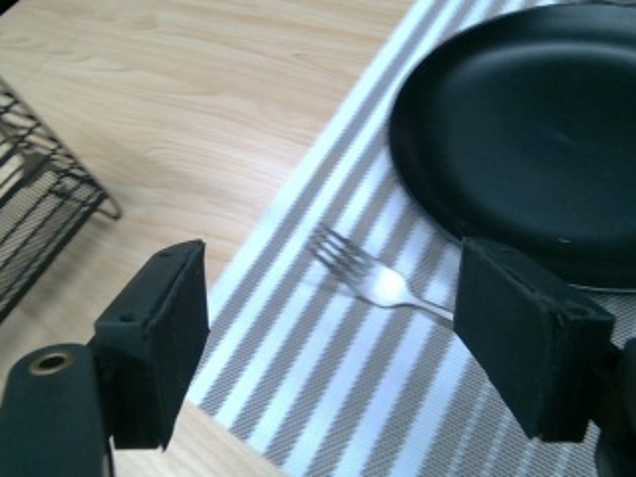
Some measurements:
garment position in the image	No garment in this image
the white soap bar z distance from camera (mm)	Not in view
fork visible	Yes
